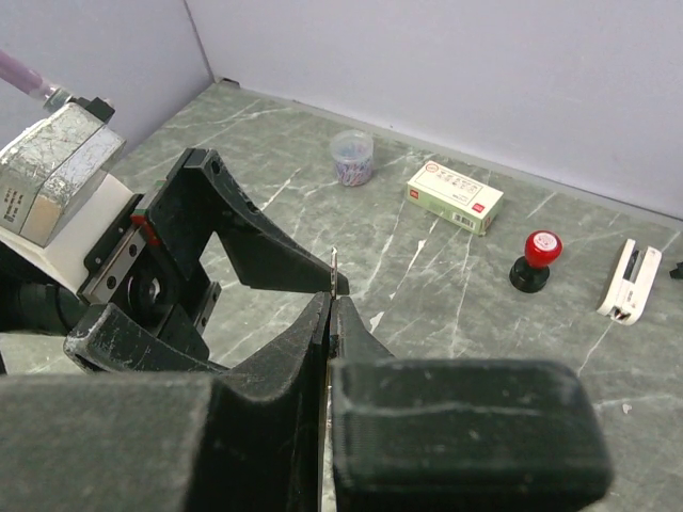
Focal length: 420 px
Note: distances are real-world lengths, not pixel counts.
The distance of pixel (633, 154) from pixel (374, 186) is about thirty-three centimetres.
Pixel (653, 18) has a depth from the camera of forty centimetres.
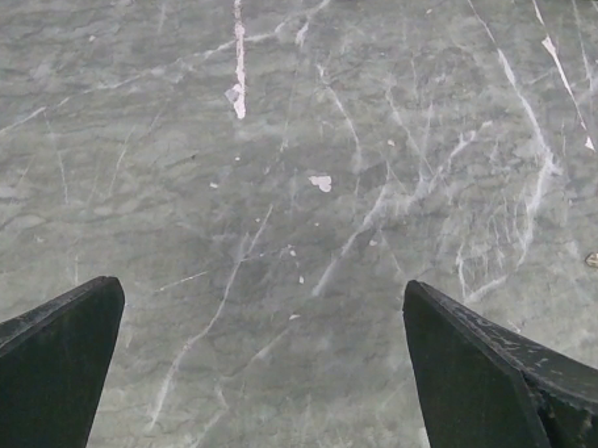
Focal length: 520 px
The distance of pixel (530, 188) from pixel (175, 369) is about twenty-three centimetres.
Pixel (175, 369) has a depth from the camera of twenty-five centimetres.
